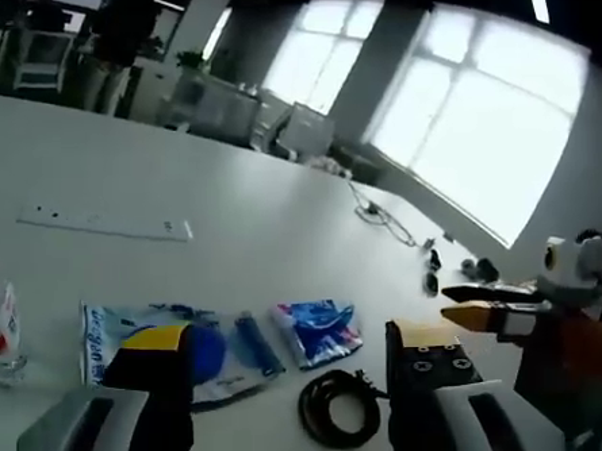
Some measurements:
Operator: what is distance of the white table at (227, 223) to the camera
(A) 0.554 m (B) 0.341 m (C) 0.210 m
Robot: A
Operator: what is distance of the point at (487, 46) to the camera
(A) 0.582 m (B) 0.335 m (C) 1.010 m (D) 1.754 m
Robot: D
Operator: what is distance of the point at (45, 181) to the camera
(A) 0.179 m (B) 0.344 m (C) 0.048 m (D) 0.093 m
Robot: B
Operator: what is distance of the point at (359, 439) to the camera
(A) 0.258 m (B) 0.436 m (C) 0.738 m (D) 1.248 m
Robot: A
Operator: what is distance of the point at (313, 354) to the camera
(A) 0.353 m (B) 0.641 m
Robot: A
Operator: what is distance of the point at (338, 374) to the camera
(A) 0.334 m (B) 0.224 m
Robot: A
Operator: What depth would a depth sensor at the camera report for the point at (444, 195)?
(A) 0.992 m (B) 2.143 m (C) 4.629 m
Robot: B
